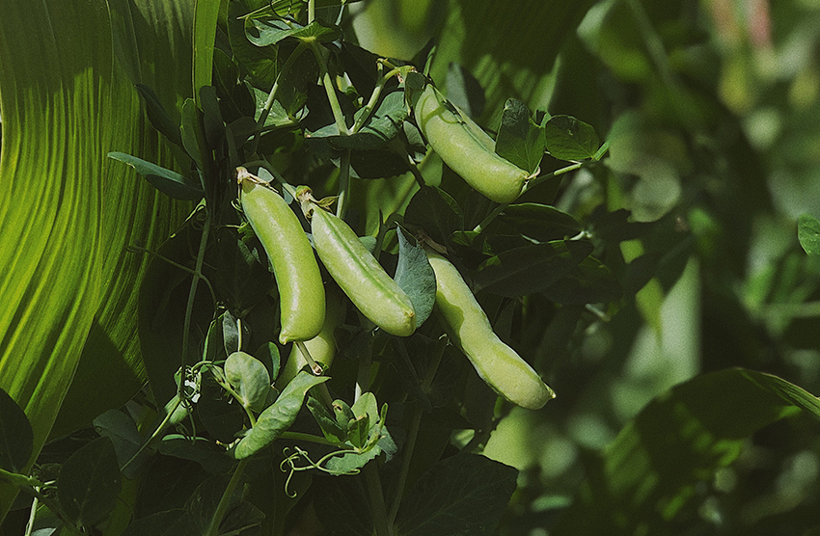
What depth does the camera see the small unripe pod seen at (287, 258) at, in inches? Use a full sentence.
In camera coordinates, the small unripe pod seen at (287, 258) has a depth of 15.7 inches.
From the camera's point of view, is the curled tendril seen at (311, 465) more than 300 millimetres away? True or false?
true
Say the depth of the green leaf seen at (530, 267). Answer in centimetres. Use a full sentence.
The green leaf seen at (530, 267) has a depth from the camera of 47.9 centimetres.
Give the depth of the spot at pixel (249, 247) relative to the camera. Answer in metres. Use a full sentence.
The spot at pixel (249, 247) lies at roughly 0.445 metres from the camera.
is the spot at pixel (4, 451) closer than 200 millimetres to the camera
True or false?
false
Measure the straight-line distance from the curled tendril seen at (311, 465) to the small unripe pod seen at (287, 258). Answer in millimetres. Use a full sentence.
The curled tendril seen at (311, 465) and the small unripe pod seen at (287, 258) sit about 85 millimetres from each other.
